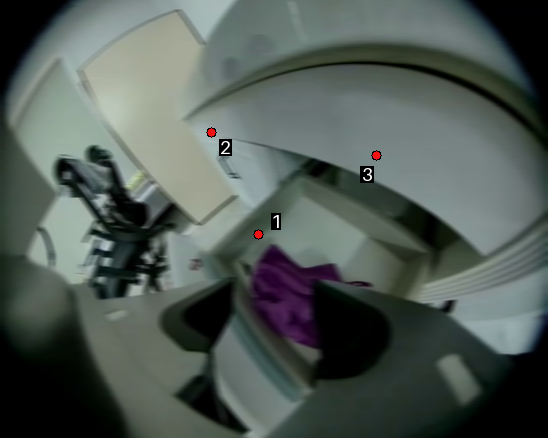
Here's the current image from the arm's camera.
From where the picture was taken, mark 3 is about 0.079 m away.
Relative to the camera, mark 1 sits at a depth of 0.249 m.
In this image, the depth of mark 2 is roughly 0.344 m.
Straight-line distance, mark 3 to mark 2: 0.439 m.
